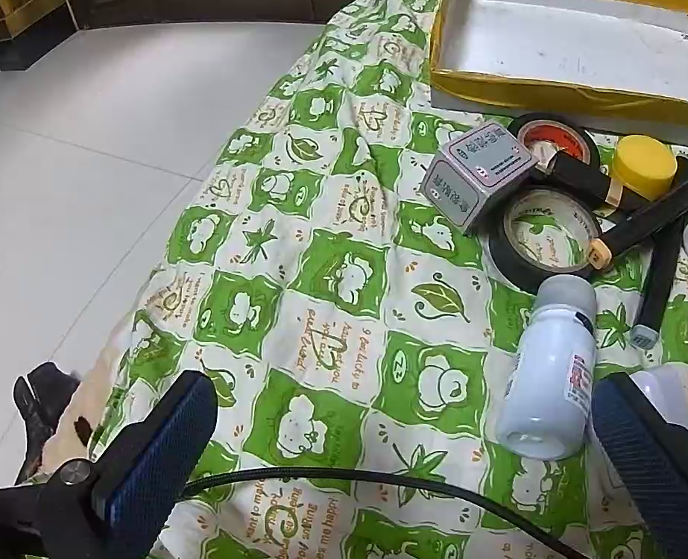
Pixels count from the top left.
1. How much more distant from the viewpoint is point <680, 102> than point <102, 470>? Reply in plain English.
Estimated 13.9 centimetres.
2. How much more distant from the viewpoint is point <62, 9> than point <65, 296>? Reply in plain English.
Estimated 101.8 centimetres.
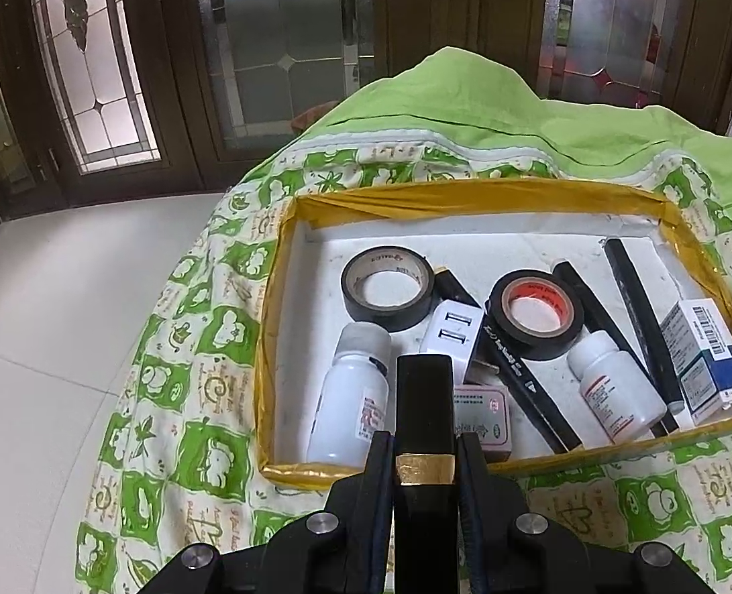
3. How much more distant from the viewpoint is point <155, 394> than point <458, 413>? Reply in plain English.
Estimated 4.0 centimetres.
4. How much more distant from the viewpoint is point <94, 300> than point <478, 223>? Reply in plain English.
Estimated 75.3 centimetres.
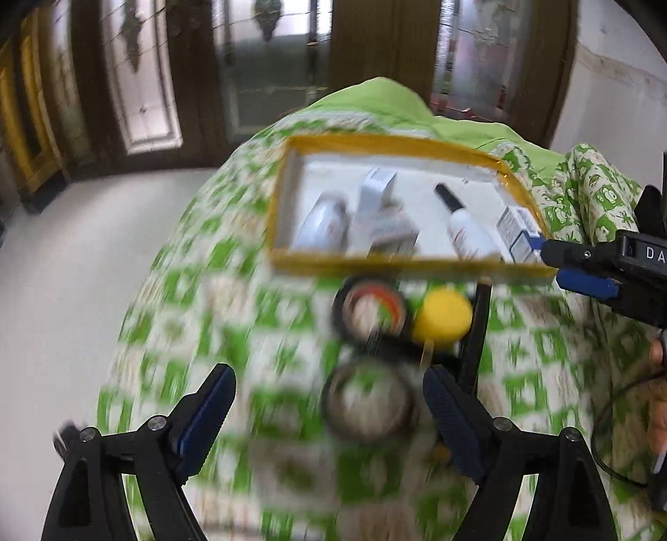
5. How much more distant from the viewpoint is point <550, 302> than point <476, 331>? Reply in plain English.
Estimated 4.2 centimetres.
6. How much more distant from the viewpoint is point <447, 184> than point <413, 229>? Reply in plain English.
Estimated 10.8 centimetres.
